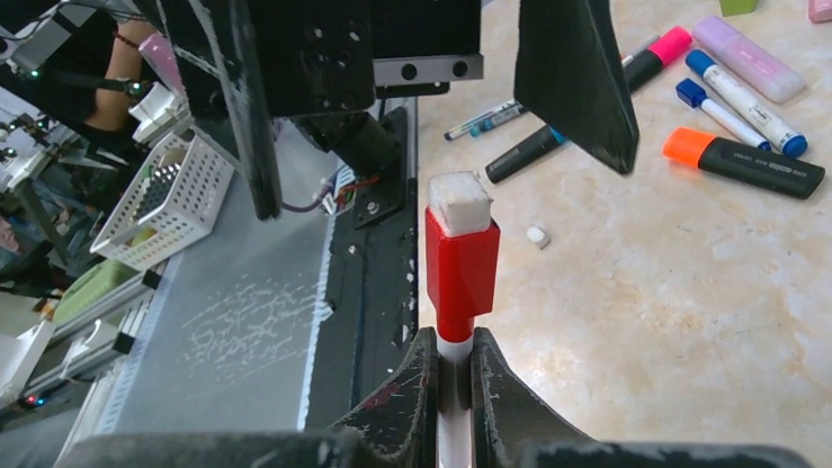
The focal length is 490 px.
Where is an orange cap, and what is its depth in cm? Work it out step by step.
Position in the image: (686, 144)
Opposite edges: (670, 136), (702, 152)
Size in pixels = sqrt((702 - 670)**2 + (152 - 136)**2) = 36 px
Physical size ~ 2.8 cm
Distance from the camera = focal length * physical size / size in pixels = 490 * 2.8 / 36 = 38.1 cm
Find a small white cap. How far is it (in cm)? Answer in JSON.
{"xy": [537, 235], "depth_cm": 40.1}
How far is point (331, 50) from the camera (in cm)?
16.1
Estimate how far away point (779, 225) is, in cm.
30.6
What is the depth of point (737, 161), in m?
0.328
